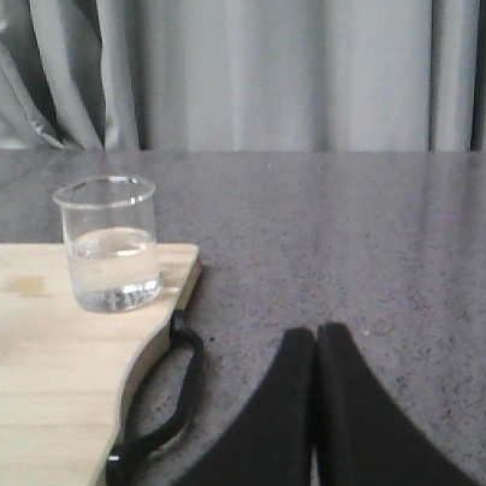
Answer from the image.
### Where is the black strap handle at (126, 455) left-right relative to the gripper fingers, and how far, in centimetres? Count right as positive.
-7.1

### How far must the jaws travel forward to reach the level of the black strap handle at (126, 455), in centimetres?
7.3

